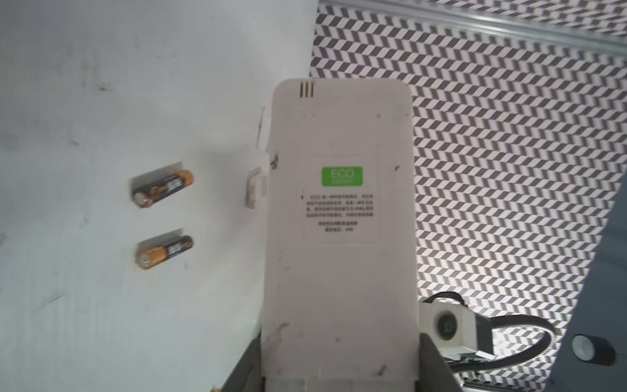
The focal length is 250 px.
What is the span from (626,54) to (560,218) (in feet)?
1.38

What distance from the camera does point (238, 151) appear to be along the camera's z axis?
28.1 centimetres

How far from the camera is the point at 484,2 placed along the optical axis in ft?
1.93

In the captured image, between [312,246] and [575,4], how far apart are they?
83.5cm

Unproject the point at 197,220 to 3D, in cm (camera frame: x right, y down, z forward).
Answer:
(-9.6, 2.1, 21.5)

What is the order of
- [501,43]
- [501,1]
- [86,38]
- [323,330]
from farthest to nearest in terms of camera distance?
[501,43], [501,1], [86,38], [323,330]

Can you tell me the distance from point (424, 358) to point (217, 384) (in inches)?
12.77

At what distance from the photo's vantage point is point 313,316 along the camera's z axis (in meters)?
0.08

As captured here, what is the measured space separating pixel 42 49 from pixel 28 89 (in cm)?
1.5

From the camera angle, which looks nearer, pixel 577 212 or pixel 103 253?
pixel 103 253

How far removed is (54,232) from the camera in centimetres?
10.6

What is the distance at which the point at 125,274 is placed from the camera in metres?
0.14

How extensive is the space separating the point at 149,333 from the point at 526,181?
90.1cm

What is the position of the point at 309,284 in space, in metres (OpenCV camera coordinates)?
(-0.001, 0.026, 0.078)

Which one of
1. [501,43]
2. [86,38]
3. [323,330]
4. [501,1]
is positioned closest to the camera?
[323,330]

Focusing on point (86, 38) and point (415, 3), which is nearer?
point (86, 38)

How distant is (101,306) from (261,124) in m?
0.26

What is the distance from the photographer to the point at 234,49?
240 millimetres

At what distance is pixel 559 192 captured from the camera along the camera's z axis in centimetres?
68.9

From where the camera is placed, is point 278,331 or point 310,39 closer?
point 278,331

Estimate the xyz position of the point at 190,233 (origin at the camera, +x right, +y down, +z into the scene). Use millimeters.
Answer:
(-98, 29, 206)

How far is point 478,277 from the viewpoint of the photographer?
748mm

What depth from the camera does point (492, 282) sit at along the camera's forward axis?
74.6 cm
